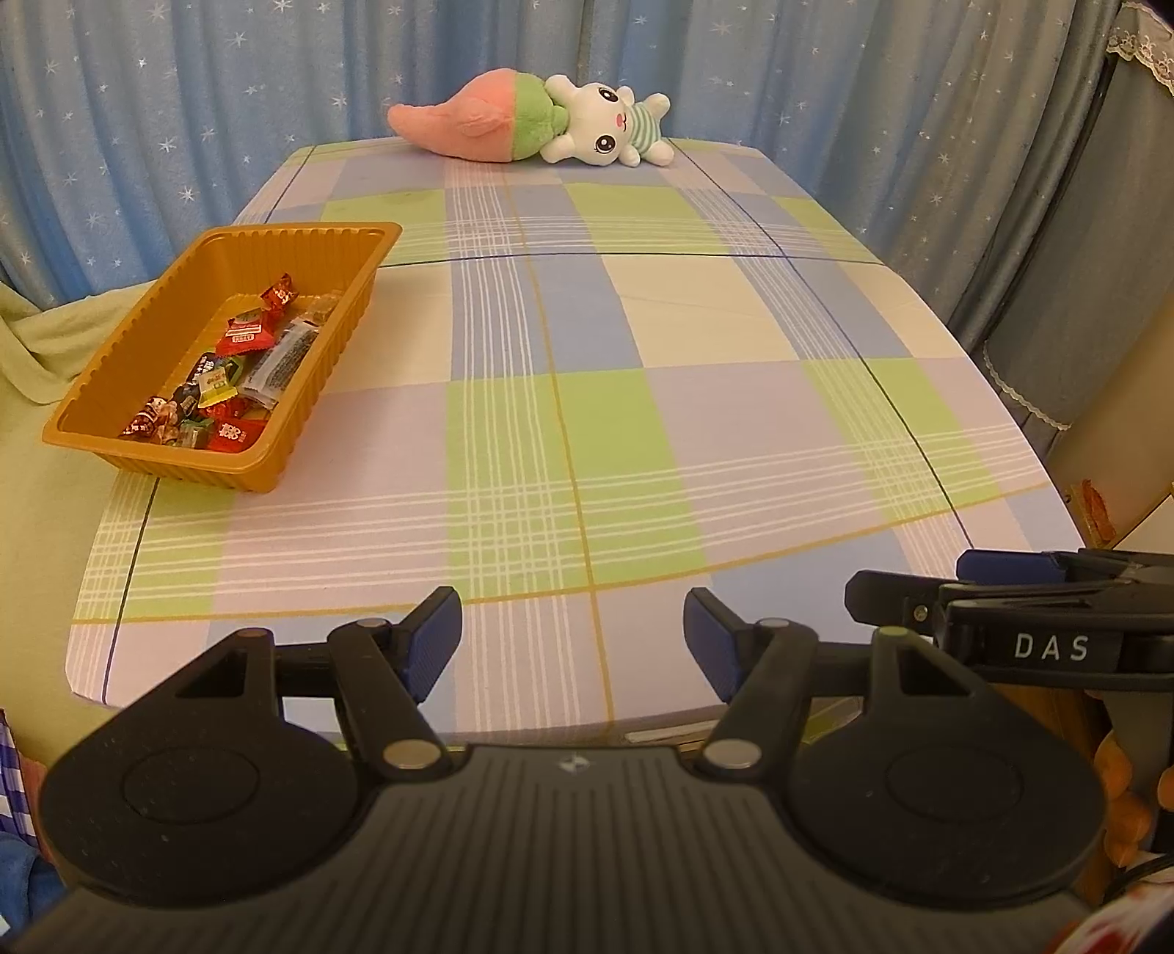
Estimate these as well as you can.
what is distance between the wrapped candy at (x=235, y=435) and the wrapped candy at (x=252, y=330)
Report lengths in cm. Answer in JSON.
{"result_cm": 11.0}

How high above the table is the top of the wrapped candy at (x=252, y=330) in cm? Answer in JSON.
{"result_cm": 3.7}

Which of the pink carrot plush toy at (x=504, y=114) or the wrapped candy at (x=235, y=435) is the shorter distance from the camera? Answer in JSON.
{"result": "wrapped candy"}

